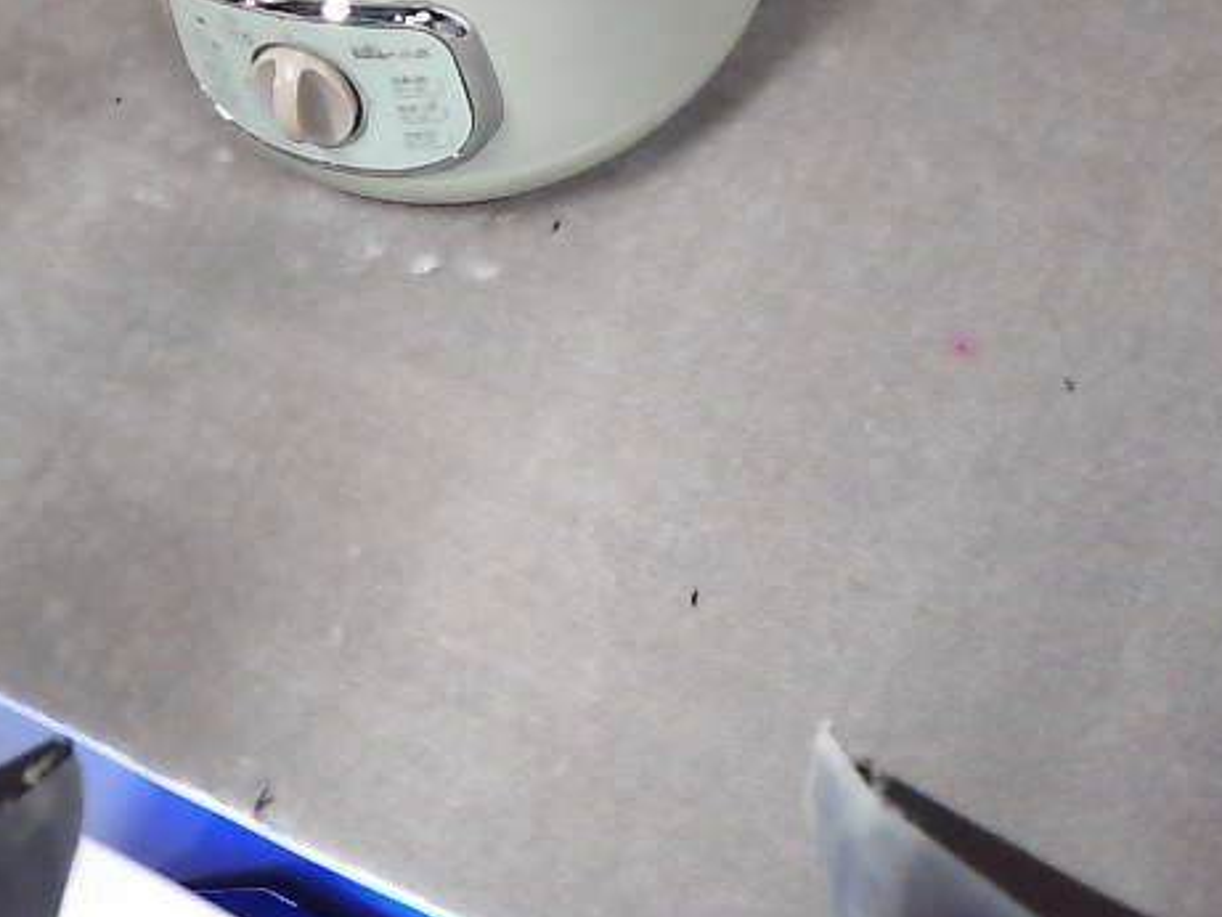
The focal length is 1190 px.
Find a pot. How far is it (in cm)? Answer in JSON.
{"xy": [473, 27], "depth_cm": 37.6}
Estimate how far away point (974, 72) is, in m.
0.464
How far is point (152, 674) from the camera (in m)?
0.428
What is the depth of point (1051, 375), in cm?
41.2
